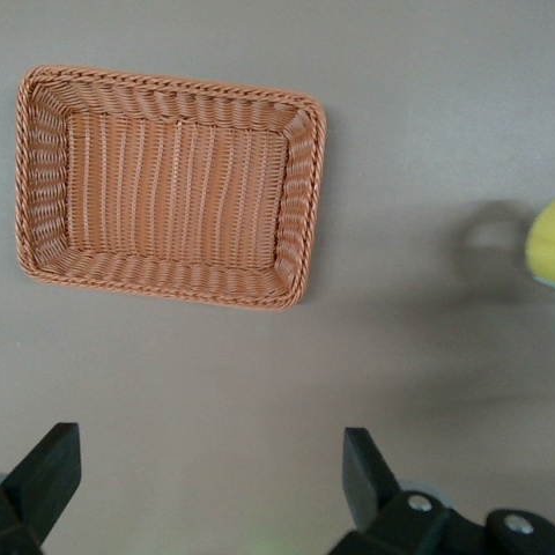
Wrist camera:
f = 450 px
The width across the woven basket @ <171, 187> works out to 24.4 centimetres.
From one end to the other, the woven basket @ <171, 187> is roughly 34.3 centimetres.
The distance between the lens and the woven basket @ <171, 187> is 56.5 centimetres.
